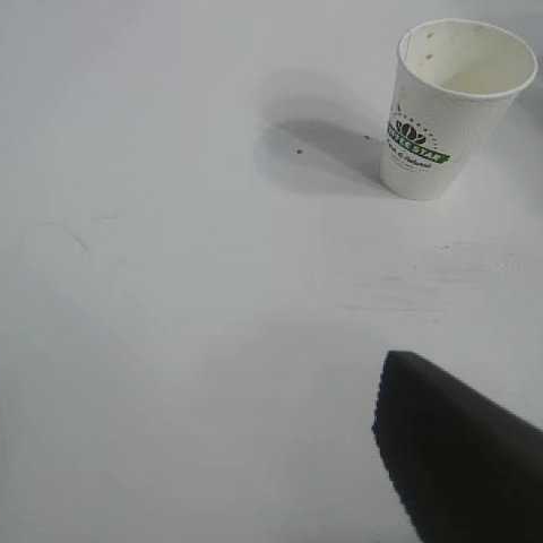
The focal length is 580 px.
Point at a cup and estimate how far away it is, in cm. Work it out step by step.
Location: (453, 108)
Endpoints: (397, 67), (484, 137)
Span in pixels = √((484 - 397)² + (137 - 67)²) = 112 px
Real span ≈ 7.7 cm
Depth = focal length × real span / span in pixels = 580 × 7.7 / 112 = 39.9 cm
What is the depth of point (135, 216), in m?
0.46
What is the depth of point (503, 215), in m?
0.45
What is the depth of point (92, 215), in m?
0.46
